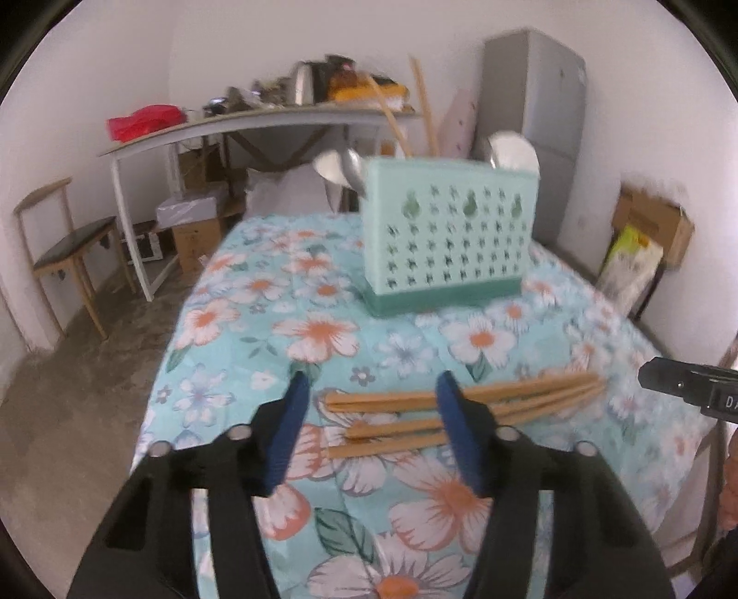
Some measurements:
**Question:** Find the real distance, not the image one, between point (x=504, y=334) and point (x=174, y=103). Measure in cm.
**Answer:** 257.4

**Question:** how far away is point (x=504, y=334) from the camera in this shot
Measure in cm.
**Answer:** 23.4

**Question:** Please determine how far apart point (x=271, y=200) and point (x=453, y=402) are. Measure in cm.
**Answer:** 134.4

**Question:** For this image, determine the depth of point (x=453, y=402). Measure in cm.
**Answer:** 9.4

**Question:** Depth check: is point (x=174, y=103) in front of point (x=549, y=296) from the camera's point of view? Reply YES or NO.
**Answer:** NO

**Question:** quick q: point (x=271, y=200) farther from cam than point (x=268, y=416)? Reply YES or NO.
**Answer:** YES

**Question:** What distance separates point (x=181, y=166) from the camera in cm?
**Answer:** 125.4

